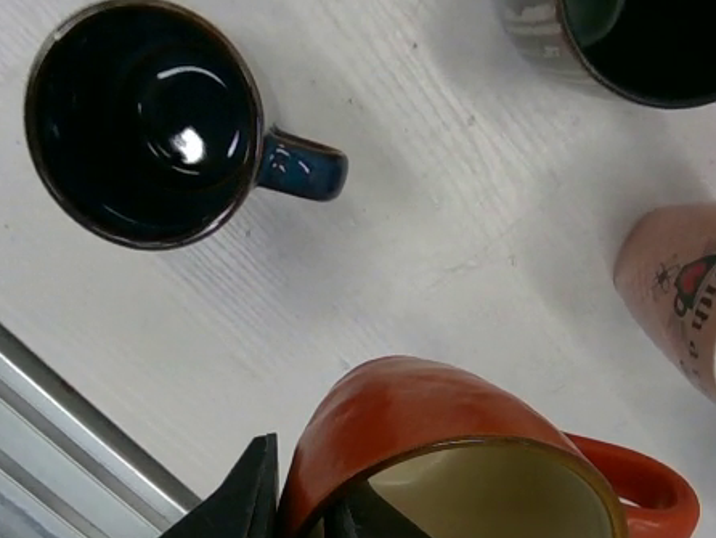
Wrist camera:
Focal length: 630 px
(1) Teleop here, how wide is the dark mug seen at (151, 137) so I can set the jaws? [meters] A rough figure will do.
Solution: 0.06 meters, roughly.
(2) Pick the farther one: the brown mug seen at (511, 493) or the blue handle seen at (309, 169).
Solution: It's the blue handle.
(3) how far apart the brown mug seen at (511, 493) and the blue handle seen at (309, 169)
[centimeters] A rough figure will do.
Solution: Around 10 centimeters, point to point.
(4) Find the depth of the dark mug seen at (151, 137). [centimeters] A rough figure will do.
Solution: The camera is 23 centimeters from the dark mug seen at (151, 137).
